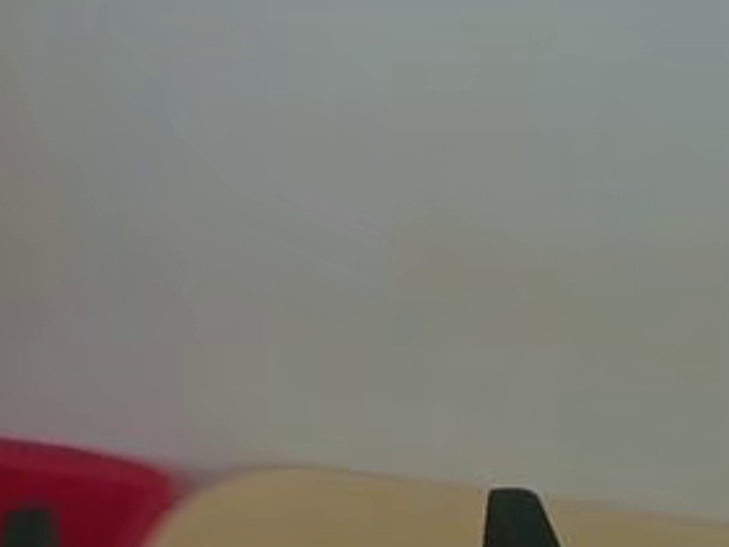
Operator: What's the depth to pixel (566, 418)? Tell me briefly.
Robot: 0.380 m or so.
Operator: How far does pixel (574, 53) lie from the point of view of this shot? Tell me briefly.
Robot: Roughly 0.308 m from the viewpoint.
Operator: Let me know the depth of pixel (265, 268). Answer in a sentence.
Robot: I'd say 0.369 m.
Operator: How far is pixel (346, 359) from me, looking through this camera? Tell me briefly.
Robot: Depth: 0.384 m.
